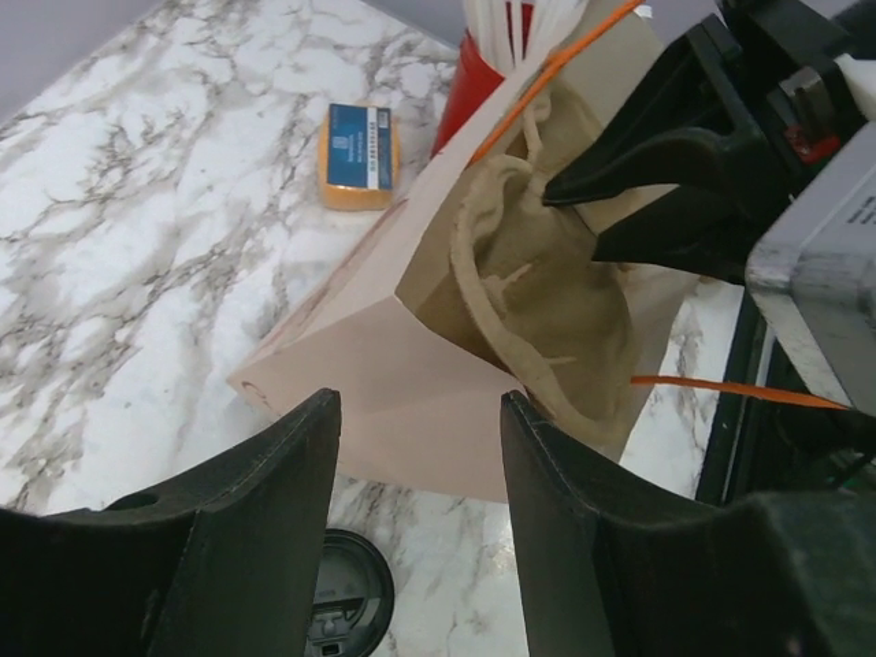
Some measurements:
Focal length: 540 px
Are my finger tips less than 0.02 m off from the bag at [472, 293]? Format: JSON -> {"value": false}
